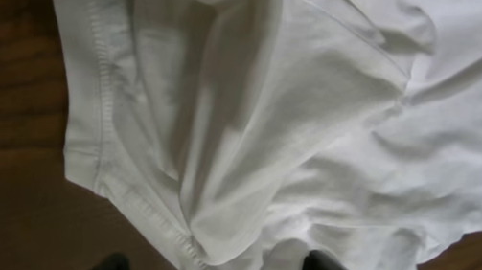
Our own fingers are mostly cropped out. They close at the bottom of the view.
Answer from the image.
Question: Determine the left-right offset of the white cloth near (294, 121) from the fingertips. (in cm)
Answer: 4.3 cm right

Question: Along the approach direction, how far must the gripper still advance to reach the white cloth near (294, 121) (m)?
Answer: ~0.092 m

